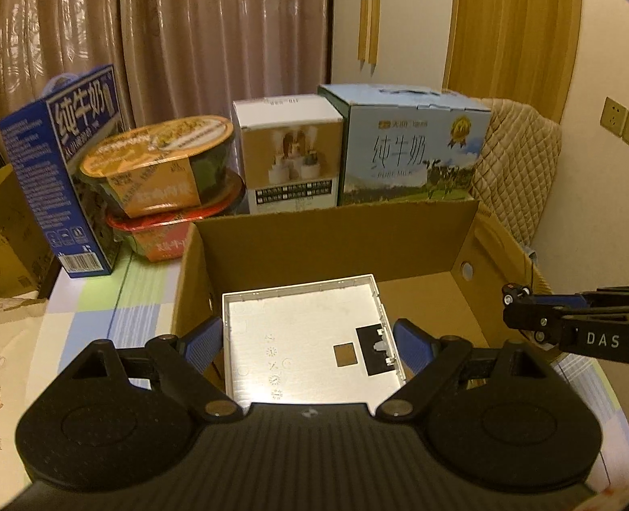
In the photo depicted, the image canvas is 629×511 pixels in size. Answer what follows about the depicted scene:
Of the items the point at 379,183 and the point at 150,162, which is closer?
the point at 150,162

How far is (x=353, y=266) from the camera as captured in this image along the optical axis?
358 millimetres

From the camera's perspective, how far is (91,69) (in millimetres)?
823

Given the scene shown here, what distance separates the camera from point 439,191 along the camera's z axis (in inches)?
19.17

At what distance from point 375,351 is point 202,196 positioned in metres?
0.294

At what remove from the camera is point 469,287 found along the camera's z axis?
0.363 m

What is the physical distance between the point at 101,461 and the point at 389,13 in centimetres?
91.4

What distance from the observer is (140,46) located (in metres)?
0.811

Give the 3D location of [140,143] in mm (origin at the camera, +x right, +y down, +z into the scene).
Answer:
(-213, -137, 306)

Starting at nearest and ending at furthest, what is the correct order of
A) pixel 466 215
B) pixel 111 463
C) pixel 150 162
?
1. pixel 111 463
2. pixel 150 162
3. pixel 466 215

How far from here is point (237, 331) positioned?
0.499 feet

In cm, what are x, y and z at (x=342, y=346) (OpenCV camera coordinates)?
(1.4, 4.5, 14.6)

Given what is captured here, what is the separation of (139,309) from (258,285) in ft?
0.551

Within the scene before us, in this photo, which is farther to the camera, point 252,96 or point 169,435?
point 252,96

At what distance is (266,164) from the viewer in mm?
363

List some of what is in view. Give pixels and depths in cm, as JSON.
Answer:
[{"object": "pale blue milk case", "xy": [413, 143], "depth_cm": 39.7}, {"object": "blue milk carton", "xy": [63, 171], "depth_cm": 25.3}, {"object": "white carton", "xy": [290, 155], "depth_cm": 36.4}, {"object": "flat white square plastic panel", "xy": [300, 328], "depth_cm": 15.3}, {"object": "open cardboard box", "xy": [333, 235], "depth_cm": 31.7}]

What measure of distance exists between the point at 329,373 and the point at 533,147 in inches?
30.84

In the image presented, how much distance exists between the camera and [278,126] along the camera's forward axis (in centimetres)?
33.2
